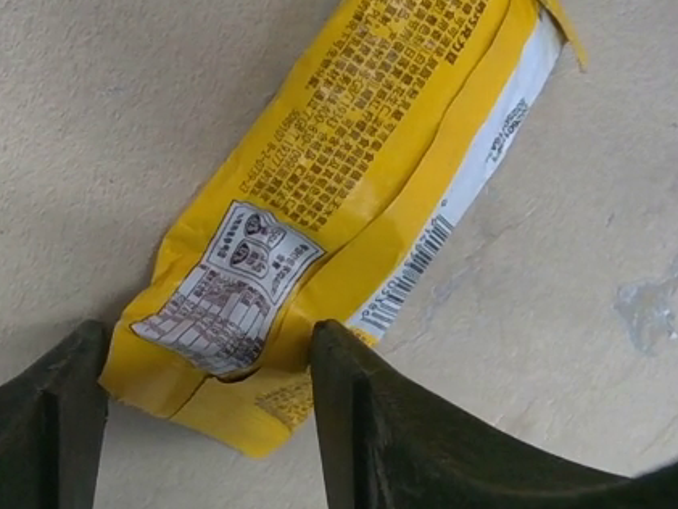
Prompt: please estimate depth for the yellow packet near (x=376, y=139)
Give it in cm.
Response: 13.9 cm

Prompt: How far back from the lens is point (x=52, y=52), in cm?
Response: 12.4 cm

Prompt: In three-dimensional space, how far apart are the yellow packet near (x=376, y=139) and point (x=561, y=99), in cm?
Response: 7.4 cm

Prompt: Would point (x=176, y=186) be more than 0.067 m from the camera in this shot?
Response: Yes

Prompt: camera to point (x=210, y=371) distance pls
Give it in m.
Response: 0.144 m

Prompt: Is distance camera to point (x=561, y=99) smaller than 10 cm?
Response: No

